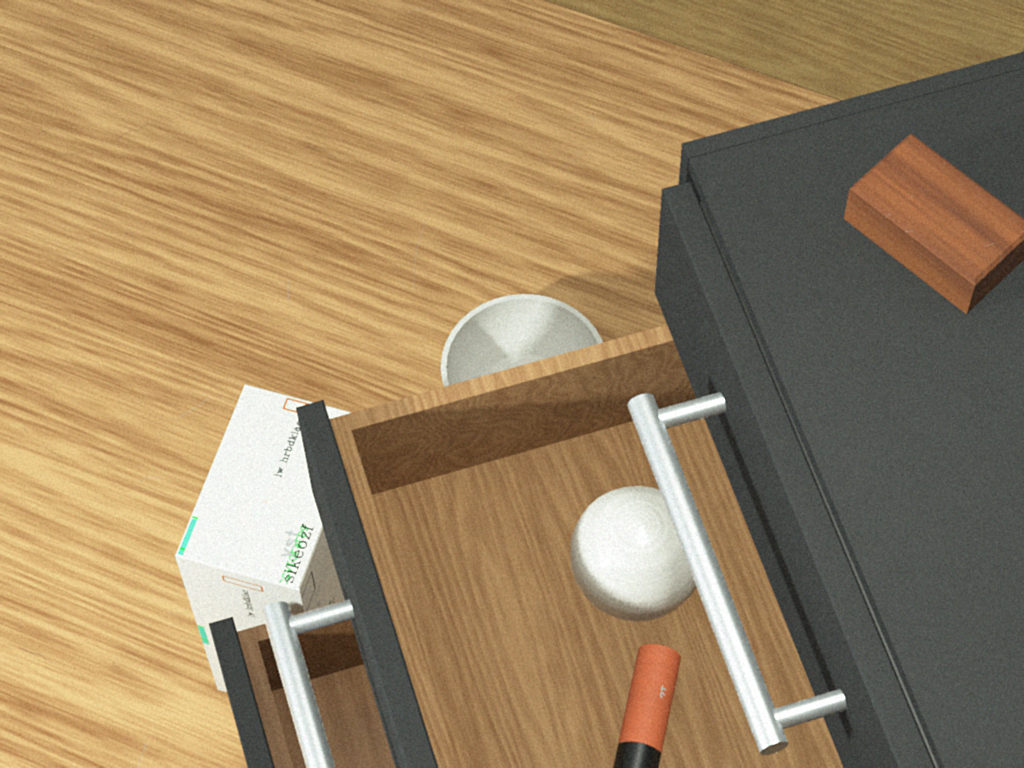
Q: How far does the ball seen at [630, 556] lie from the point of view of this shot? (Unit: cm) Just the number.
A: 99.7
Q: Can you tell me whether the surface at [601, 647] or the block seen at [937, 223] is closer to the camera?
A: block seen at [937, 223]
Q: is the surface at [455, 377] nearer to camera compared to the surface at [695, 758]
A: No
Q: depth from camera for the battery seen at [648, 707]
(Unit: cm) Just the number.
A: 100.3
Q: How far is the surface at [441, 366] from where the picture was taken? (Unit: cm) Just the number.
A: 138.6
